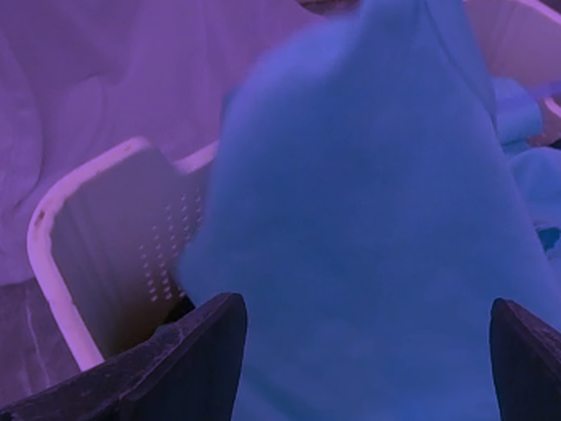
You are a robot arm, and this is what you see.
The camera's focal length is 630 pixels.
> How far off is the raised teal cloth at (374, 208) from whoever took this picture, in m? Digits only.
0.286
